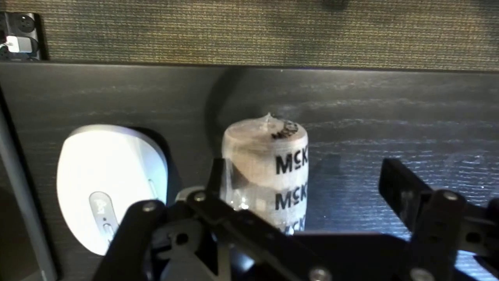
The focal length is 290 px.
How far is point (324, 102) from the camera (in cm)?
18.9
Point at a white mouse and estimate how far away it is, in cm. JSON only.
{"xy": [108, 179], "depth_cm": 16.4}
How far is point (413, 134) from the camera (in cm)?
19.7
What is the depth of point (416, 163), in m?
0.203
